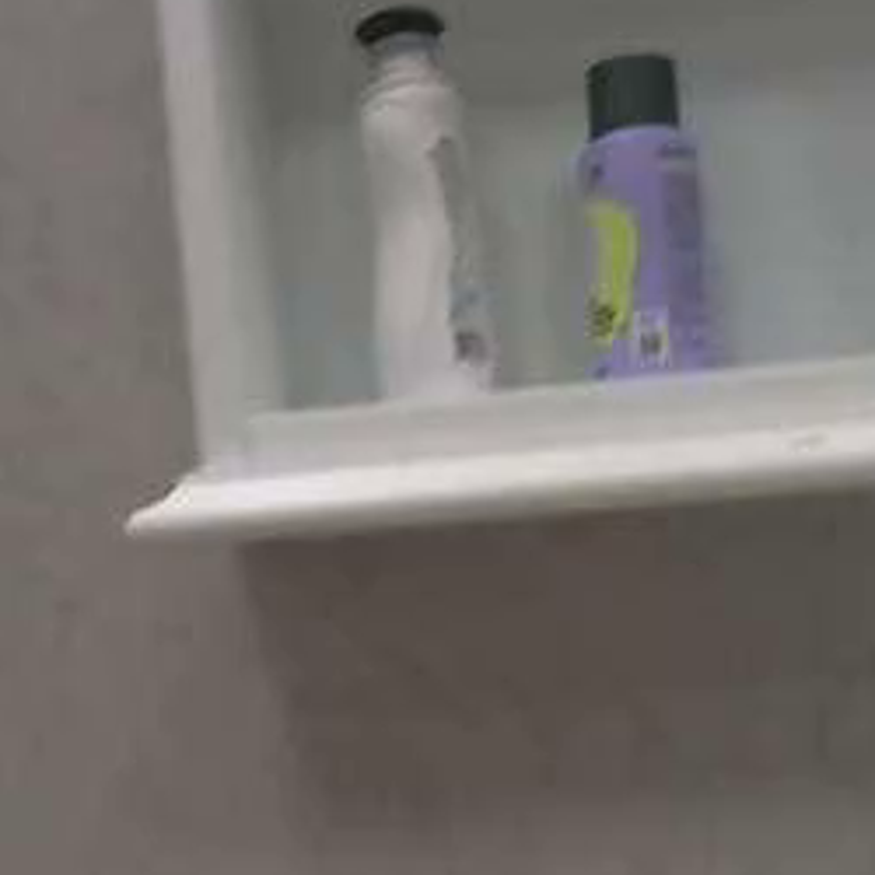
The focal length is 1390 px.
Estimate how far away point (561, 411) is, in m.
0.445
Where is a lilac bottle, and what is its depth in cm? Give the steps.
Pixel: (635, 173)
Edge pixels: (588, 220), (703, 209)
Span in the image = sqrt((703 - 588)^2 + (220 - 209)^2) = 116 px
Physical span ≈ 4.1 cm
Depth = focal length * physical span / span in the image = 1390 * 4.1 / 116 = 49.1 cm
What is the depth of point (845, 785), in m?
0.547
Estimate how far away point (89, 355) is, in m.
0.559
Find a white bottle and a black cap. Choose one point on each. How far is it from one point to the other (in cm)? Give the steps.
White bottle: at (432, 306), depth ≈ 48.4 cm
Black cap: at (635, 85), depth ≈ 48.3 cm
Difference across the image ≈ 10.5 cm
Depth difference = 48.4 - 48.3 = 0.1 cm
Distance = sqrt(difference across the image^2 + depth difference^2) = sqrt(10.5^2 + 0.1^2) = 10.5 cm
